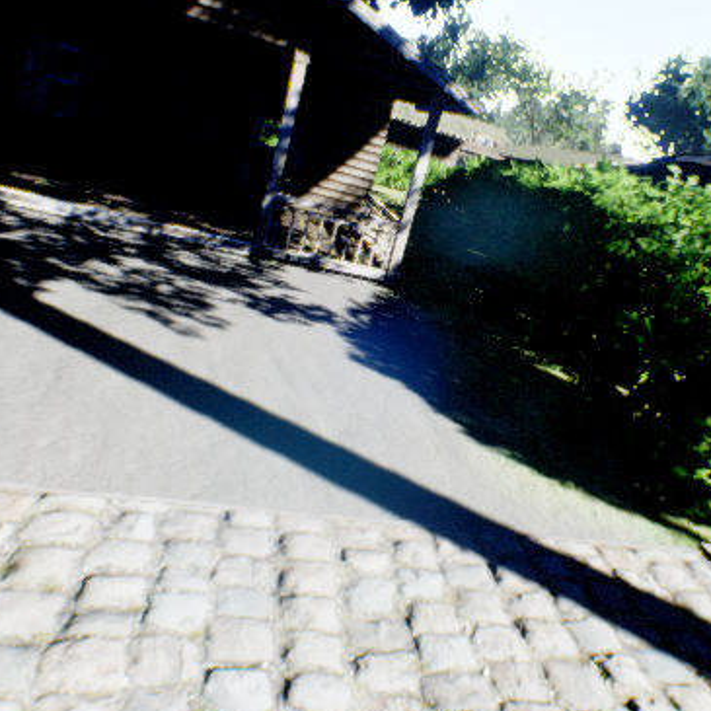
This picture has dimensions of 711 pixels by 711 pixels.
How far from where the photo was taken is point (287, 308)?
8920mm

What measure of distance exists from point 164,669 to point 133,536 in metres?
1.00

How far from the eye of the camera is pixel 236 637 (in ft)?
11.1

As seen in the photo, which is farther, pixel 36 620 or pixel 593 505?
pixel 593 505

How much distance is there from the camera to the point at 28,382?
17.7 feet

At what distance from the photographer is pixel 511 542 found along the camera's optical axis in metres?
4.74

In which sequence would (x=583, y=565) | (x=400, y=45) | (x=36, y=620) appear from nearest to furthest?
(x=36, y=620) → (x=583, y=565) → (x=400, y=45)

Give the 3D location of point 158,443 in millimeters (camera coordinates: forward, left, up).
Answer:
(4982, 1423, -614)

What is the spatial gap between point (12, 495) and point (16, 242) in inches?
226

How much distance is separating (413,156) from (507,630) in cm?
3524

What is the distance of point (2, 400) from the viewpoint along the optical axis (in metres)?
5.07

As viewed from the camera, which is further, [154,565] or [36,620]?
[154,565]

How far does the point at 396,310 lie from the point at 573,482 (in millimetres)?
4990

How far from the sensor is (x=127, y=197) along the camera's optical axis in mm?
12941

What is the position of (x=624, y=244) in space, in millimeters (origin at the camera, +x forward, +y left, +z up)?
(5752, -2651, 1100)

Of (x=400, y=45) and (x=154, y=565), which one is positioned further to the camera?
(x=400, y=45)

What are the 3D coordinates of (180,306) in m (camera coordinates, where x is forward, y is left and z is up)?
(7.93, 2.08, 0.65)

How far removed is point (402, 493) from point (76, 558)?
7.53ft

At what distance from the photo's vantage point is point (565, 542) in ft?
16.1

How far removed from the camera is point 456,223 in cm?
2746

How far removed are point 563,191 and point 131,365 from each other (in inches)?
264

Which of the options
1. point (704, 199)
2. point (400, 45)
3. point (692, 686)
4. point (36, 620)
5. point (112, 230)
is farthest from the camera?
point (112, 230)

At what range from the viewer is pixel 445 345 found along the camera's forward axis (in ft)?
29.8
